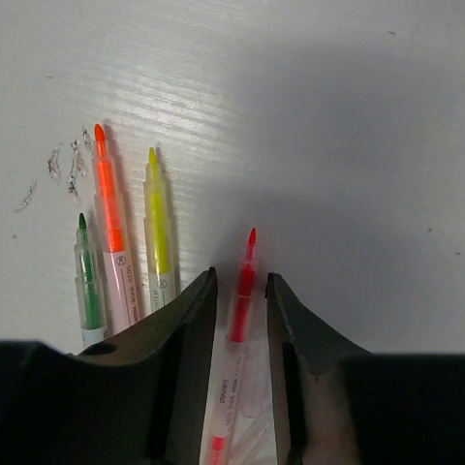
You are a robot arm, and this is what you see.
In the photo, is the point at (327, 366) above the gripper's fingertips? No.
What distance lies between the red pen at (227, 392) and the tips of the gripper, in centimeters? About 5.5 centimeters.
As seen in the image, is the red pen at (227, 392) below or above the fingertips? Below.
